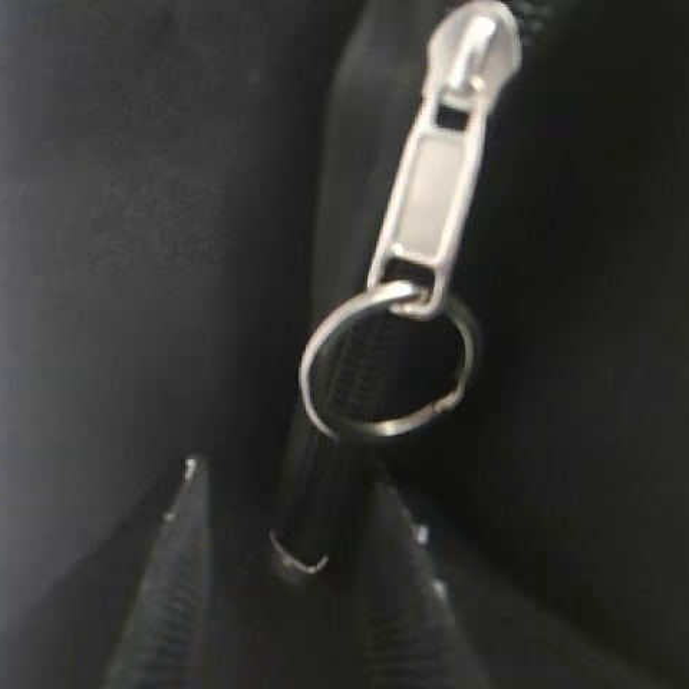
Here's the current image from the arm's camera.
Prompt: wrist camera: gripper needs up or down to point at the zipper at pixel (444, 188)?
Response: up

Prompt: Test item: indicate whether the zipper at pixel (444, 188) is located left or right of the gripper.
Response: right

